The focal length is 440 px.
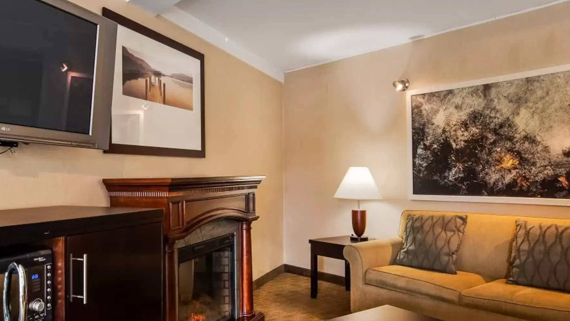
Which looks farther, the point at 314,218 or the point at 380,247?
the point at 314,218

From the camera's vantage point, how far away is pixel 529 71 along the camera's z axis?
12.1 feet

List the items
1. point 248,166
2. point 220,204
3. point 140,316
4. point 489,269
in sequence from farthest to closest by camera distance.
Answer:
point 248,166, point 489,269, point 220,204, point 140,316

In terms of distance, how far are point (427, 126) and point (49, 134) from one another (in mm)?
3277

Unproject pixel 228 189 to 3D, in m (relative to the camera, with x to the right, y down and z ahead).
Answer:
(-0.40, 0.20, 3.06)

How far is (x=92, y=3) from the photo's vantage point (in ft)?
7.81

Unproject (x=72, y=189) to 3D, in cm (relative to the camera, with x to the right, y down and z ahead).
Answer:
(-113, 16, 224)

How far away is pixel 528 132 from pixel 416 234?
1.13 meters

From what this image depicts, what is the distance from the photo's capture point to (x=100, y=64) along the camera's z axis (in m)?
2.10

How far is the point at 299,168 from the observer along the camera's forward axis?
513 cm

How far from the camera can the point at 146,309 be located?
1.84 meters

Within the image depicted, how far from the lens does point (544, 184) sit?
3626 mm

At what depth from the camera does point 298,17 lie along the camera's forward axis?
11.8ft

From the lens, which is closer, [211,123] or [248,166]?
[211,123]

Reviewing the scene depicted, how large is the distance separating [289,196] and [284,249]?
2.02 ft

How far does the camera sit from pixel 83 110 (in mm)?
2040

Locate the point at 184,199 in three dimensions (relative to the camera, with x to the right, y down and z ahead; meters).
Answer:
(-0.59, 0.22, 2.51)

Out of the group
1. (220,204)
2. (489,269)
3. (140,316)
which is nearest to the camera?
(140,316)

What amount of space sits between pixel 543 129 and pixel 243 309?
2.61 metres

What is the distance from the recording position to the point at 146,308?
1848 millimetres

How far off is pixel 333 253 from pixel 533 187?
159cm

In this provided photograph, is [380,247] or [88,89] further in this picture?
[380,247]

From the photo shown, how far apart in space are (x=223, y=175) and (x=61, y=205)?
191 cm
